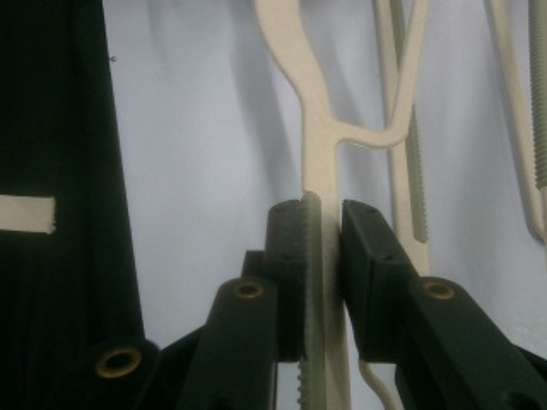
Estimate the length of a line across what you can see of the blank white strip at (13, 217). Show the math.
Real size ≈ 2.0 cm
Edge pixels: (13, 231), (15, 195)
Size in pixels = √((15 - 13)² + (231 - 195)²) = 36 px
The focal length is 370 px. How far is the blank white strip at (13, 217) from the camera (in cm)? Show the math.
Depth = focal length · real size / size in pixels = 370 · 2.0 / 36 = 20.6 cm
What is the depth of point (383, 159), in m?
0.16
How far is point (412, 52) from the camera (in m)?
0.17
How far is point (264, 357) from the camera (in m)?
0.06
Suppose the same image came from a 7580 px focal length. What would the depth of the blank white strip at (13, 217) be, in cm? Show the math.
Depth = focal length · real size / size in pixels = 7580 · 2.0 / 36 = 421.1 cm
